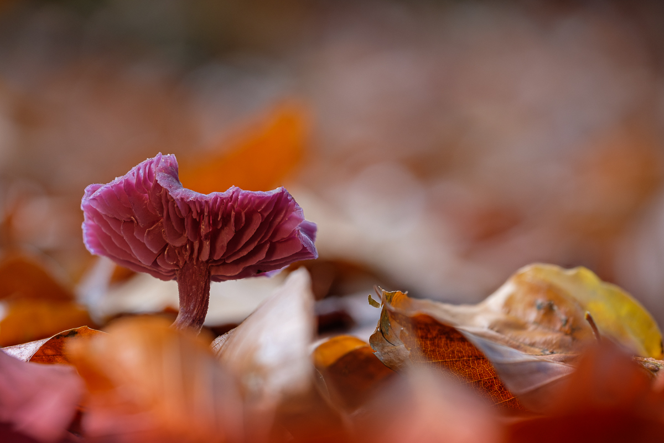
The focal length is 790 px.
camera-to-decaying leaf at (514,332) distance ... 0.132 m.
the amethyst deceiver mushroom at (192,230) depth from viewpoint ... 0.121 m.
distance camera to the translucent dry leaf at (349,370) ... 0.115 m.
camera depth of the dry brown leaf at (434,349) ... 0.108 m.
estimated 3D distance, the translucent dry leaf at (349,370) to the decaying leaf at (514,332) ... 0.033 m.
